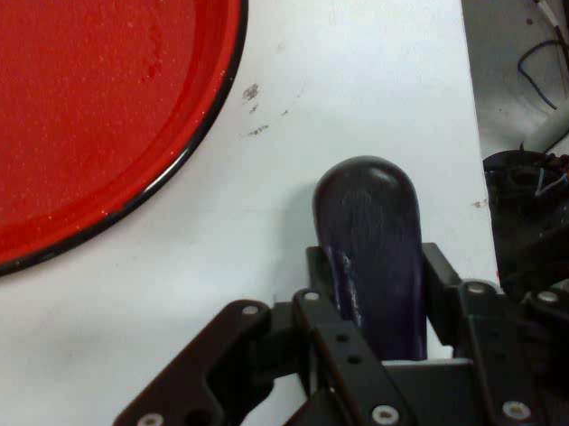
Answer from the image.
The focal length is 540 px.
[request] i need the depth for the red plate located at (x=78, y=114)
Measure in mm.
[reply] about 239 mm
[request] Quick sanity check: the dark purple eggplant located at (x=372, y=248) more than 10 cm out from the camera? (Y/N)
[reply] Y
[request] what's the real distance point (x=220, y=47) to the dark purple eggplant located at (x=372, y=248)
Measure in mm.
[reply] about 104 mm
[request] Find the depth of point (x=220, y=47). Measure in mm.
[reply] about 222 mm
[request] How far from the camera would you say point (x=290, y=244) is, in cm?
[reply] about 22.7 cm
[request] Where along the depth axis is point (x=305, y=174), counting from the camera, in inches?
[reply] about 9.4 in
